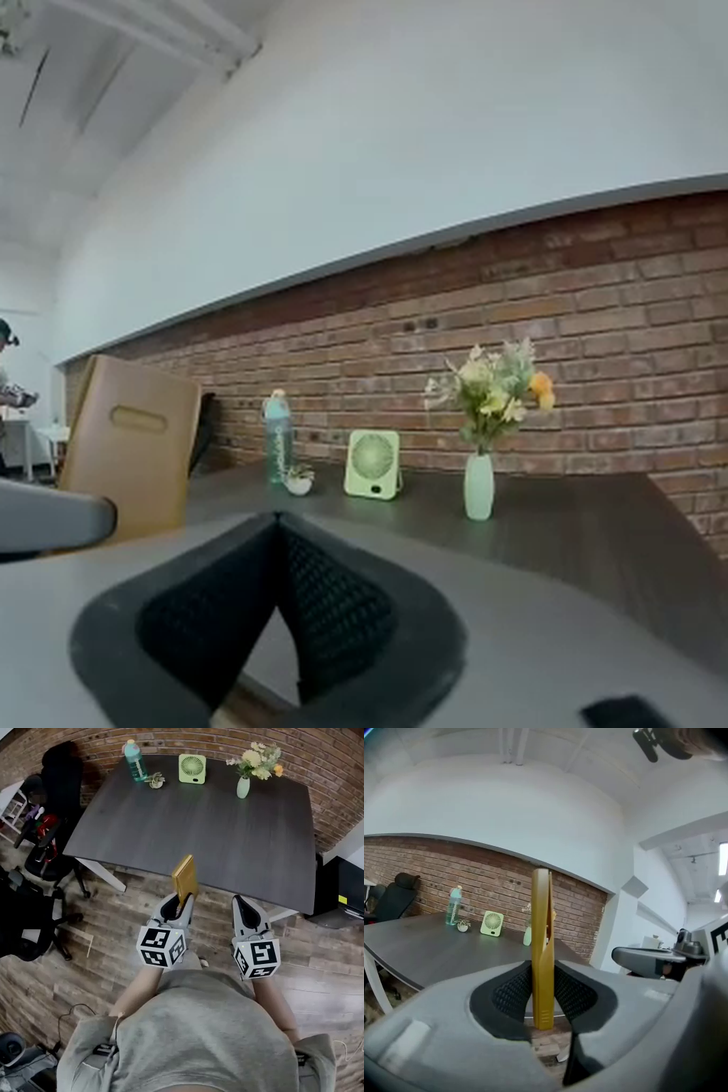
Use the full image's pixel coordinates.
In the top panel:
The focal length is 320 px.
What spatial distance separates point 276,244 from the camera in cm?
112.9

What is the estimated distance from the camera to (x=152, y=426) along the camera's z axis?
16.5 centimetres

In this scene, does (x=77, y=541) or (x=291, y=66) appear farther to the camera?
(x=291, y=66)

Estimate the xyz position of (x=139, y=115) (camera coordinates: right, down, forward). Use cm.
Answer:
(-159.6, -193.5, 169.4)

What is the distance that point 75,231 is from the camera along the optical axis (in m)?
2.676

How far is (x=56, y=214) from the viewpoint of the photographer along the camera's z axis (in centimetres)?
245.0

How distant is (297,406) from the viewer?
122.8 centimetres

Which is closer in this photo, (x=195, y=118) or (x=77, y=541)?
(x=77, y=541)

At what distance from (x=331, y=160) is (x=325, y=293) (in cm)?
47.9

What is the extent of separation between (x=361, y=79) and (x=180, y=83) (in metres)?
1.630

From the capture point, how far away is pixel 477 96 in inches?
31.30

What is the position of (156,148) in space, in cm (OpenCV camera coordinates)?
(-138.8, -156.5, 171.2)

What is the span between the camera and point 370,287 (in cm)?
110.5

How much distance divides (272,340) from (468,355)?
0.775m

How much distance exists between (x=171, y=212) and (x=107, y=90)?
1.237 metres

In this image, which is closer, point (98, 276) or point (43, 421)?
point (98, 276)

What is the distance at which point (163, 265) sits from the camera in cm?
153.7
